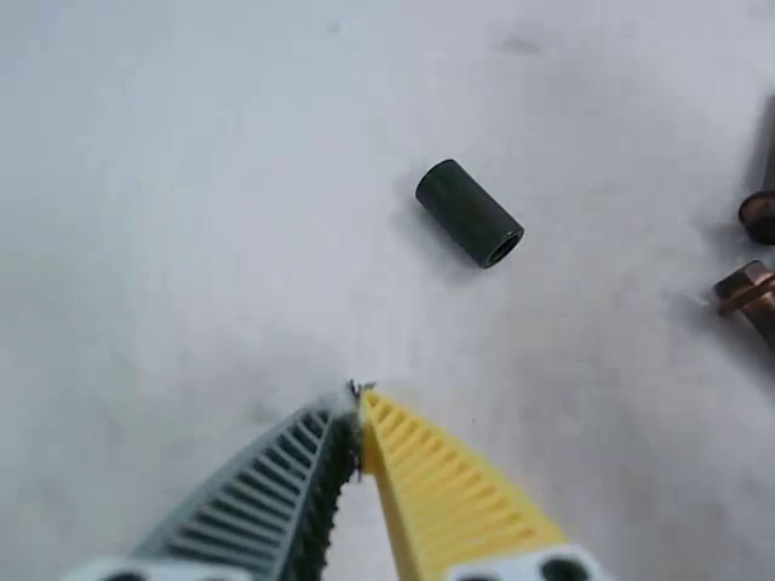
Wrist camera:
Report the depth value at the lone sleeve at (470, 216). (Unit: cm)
17.9 cm

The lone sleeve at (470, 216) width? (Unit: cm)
1.8 cm

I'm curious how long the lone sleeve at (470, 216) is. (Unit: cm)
3.9 cm

